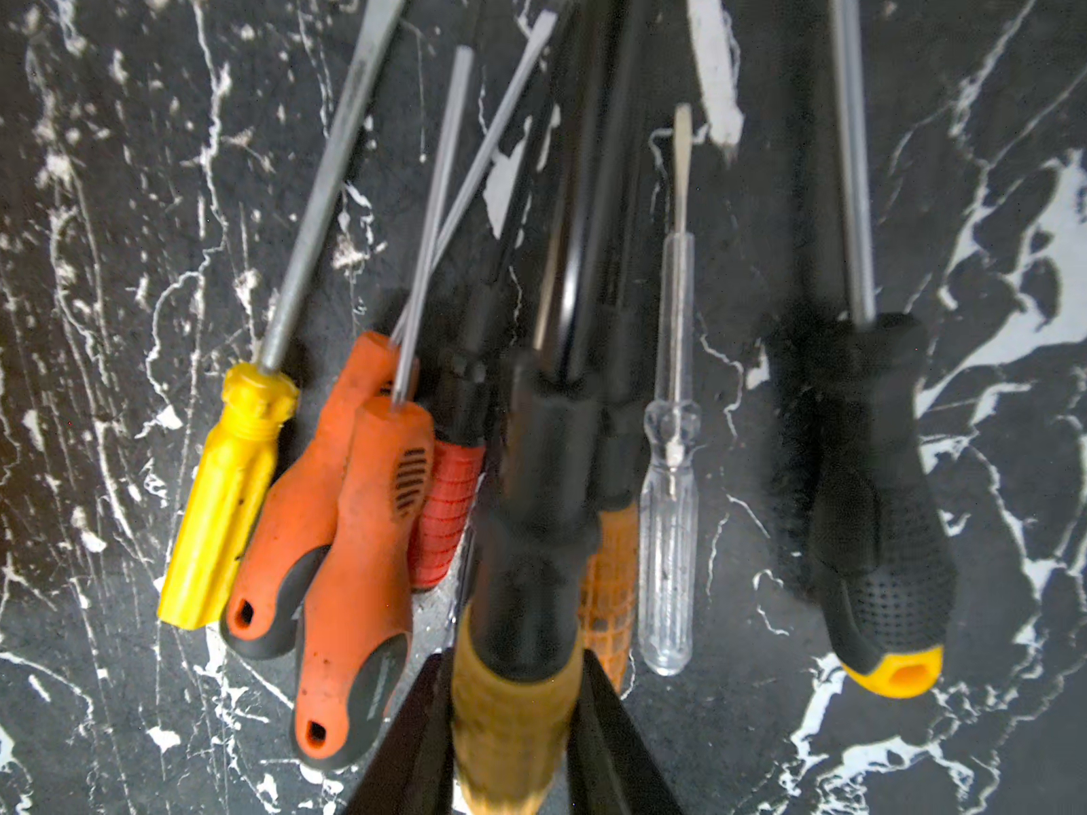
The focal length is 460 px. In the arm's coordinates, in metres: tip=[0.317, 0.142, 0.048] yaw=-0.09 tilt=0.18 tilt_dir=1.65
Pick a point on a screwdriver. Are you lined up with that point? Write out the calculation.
Screwdriver: at (665, 595)
Spot straight below the gripper: (516, 674)
Offset right in the image ≈ 0.037 m
Offset up in the image ≈ 0.001 m
Image right, in the arm's axes = (cos(yaw), sin(yaw)) = (cos(-0.09), sin(-0.09)) = (0.996, -0.090)
Image up, in the arm's axes = (-sin(yaw), cos(yaw)) = (0.090, 0.996)
Move = offset right × image right + offset up × image up = 0.037 × (0.996, -0.090) + 0.001 × (0.090, 0.996) = (0.037, -0.002) m
New position = tip + move = (0.317, 0.142) + (0.037, -0.002) = (0.354, 0.140) m
Length of the move = √(0.037² + (-0.002)²) = 0.037 m
Lined up (within 0.02 m)? 0.037 ≥ 0.02, so no
